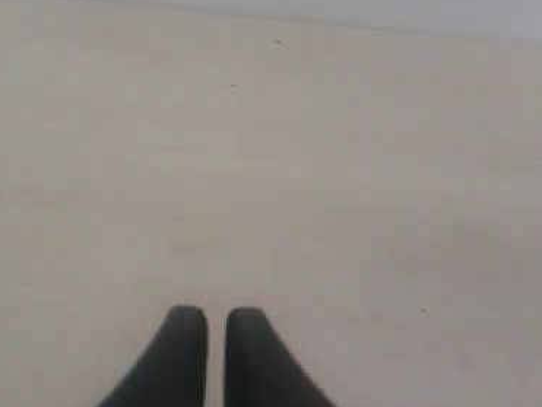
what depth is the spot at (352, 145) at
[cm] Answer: 50.9 centimeters
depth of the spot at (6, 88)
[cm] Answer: 50.9 centimeters
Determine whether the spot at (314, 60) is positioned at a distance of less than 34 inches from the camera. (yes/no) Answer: Yes
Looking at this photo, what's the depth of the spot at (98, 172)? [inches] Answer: 17.4 inches
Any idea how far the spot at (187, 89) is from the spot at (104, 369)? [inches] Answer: 10.7 inches
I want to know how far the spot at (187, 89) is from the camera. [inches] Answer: 21.3 inches
